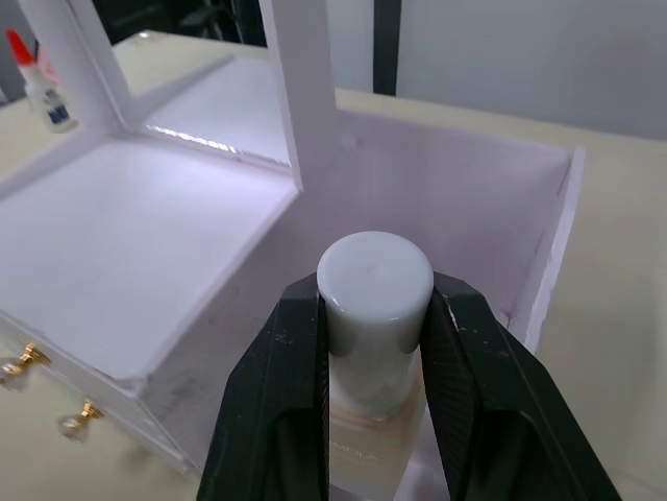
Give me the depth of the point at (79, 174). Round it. 24 cm.
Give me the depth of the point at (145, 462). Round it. 23 cm.
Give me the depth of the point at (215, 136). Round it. 25 cm.
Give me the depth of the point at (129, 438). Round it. 24 cm.
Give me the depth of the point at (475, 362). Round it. 6 cm.
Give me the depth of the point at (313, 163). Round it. 18 cm.
